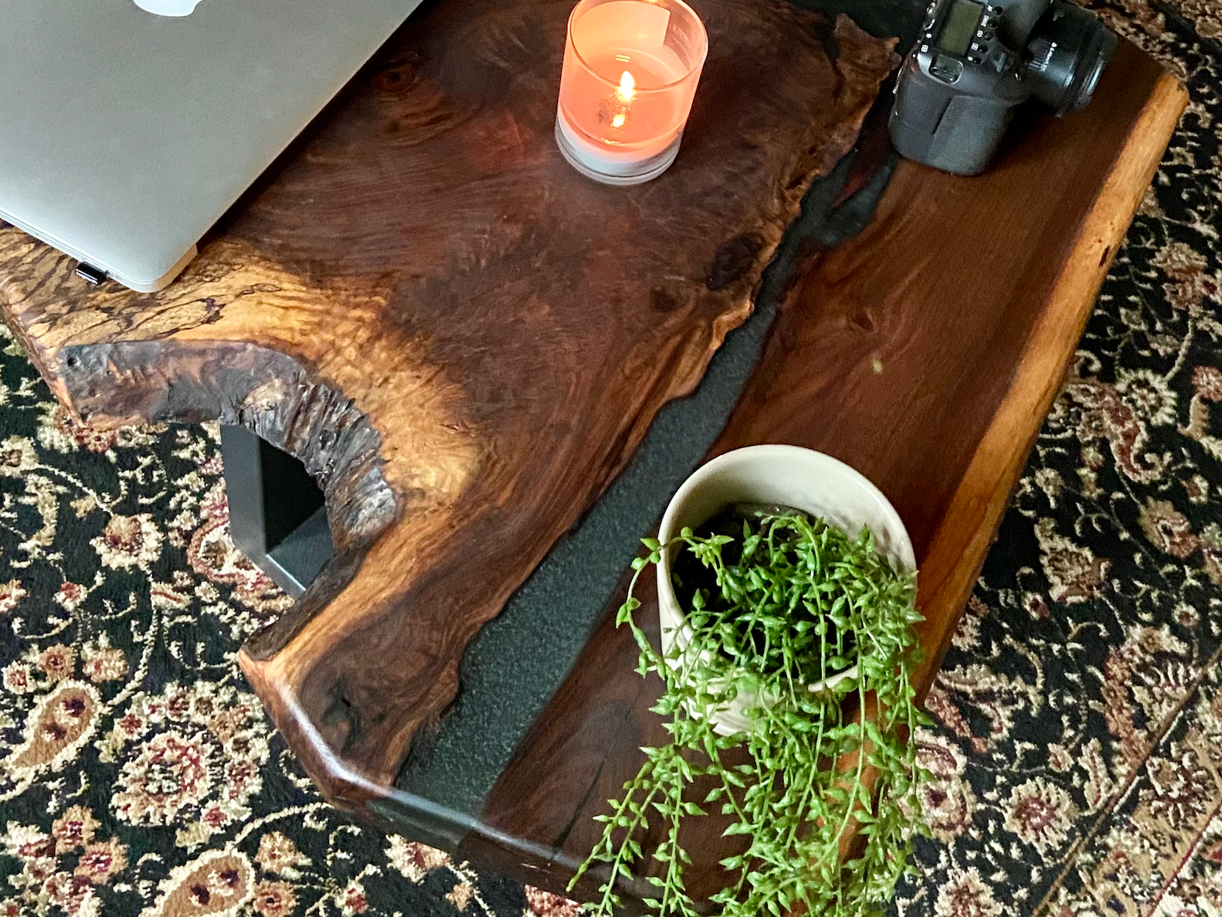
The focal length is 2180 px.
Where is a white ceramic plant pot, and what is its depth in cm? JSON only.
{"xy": [782, 490], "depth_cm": 98.6}
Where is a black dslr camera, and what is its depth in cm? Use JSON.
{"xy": [991, 46], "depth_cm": 106.4}
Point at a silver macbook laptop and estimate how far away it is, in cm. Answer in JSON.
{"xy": [145, 22], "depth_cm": 109.4}
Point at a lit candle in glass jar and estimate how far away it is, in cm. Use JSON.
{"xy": [628, 82], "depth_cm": 107.5}
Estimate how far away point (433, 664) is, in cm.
97.2
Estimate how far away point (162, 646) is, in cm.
138.6
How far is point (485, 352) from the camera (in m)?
1.05
